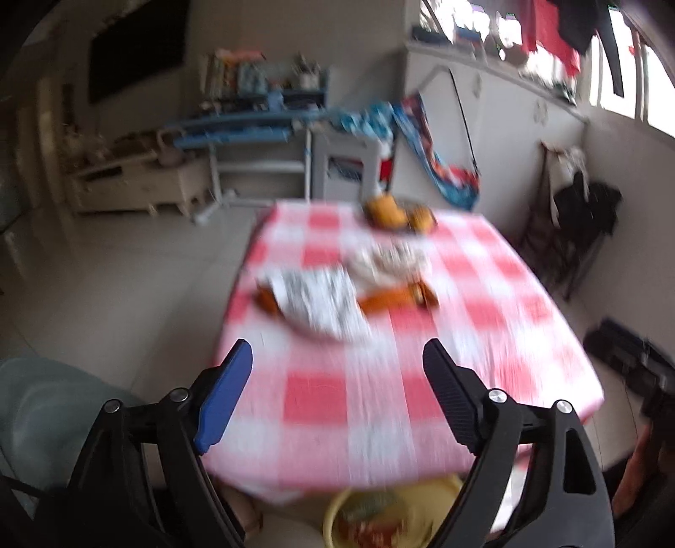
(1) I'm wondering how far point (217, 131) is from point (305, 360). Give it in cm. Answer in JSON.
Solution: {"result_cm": 114.5}
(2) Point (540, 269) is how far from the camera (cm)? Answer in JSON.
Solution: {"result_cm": 114.5}
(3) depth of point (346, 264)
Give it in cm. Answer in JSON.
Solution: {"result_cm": 38.0}
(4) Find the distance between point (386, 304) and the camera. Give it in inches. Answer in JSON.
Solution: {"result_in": 12.1}
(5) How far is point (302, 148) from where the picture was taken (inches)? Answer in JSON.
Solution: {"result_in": 54.8}
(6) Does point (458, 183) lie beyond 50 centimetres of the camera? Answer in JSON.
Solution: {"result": true}
